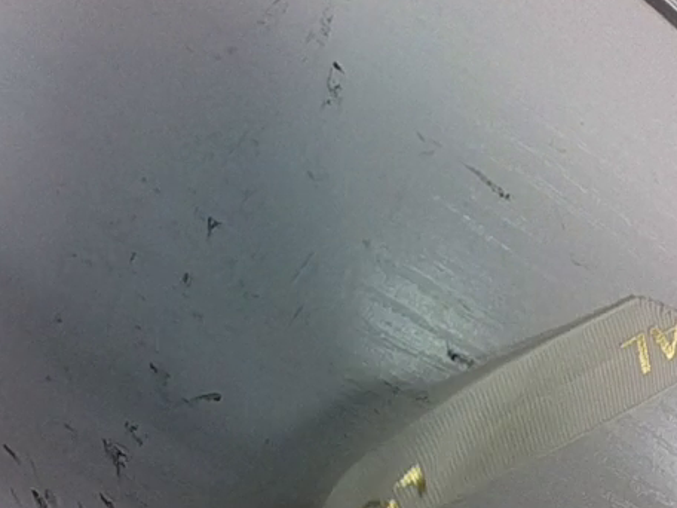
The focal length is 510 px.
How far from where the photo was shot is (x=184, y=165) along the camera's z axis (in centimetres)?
8.6

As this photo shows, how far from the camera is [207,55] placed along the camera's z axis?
0.085 meters

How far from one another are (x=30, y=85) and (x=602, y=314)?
12.0cm

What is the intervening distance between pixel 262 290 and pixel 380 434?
3.5cm

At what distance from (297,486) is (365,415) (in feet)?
0.067

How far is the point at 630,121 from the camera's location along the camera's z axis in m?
0.087

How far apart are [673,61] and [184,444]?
126 mm

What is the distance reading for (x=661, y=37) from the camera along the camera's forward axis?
3.36 inches

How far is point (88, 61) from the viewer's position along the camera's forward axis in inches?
3.31

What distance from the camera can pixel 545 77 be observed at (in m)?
0.086

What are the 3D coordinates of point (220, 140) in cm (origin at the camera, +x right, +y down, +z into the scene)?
(-2.0, -2.0, 8.6)

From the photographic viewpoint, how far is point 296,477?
92 mm

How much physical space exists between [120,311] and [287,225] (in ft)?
0.115

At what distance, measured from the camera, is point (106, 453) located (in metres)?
0.092

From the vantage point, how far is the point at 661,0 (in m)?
0.084

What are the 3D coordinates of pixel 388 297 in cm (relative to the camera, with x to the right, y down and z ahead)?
(0.9, 0.8, 8.9)

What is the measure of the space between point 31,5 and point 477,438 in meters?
0.122

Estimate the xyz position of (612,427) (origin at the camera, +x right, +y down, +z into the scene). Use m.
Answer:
(0.057, 0.035, 0.091)
